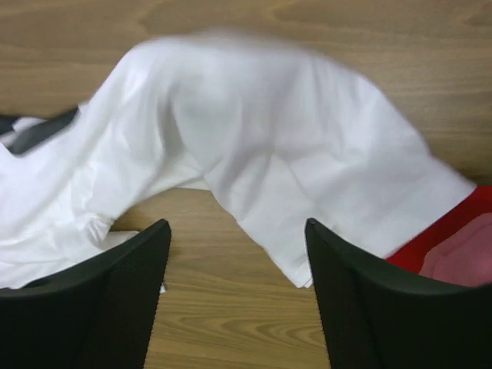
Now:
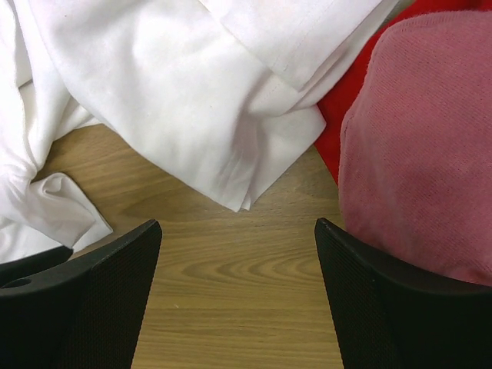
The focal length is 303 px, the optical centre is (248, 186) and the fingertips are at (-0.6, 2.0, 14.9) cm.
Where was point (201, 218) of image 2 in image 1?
[257, 282]
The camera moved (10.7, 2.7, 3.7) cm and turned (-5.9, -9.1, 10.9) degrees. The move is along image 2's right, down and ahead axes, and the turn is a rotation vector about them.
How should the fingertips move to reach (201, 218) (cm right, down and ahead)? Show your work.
Match in image 1: (257, 282)
Lens distortion: small
Without the rotation = (257, 282) rotated by (5.9, 9.1, -10.9) degrees = (320, 243)
Shift in x = 320 - 201 = 119 px
Pixels from centre = 320 - 248 = 72 px
Depth = (focal length × move right - pixels from centre × move ahead) / shift = (303 × 10.7 - 72 × 3.7) / 119 = (3242.1 - 266.4) / 119 = 2975.7 / 119 = 25.0 cm
Right of the camera = (x - centre x) × depth / focal length = (201 - 248) × 25.0 / 303 = -3.9 cm
Down from the camera = (y - centre y) × depth / focal length = (218 - 186) × 25.0 / 303 = 2.6 cm
From the fingertips = (right, down, depth) - fingertips = (-3.9, 2.6, 25.0) - (-0.6, 2.0, 14.9) = (-3.3, 0.6, 10.1) cm
Would the fingertips close on that exact spot? no
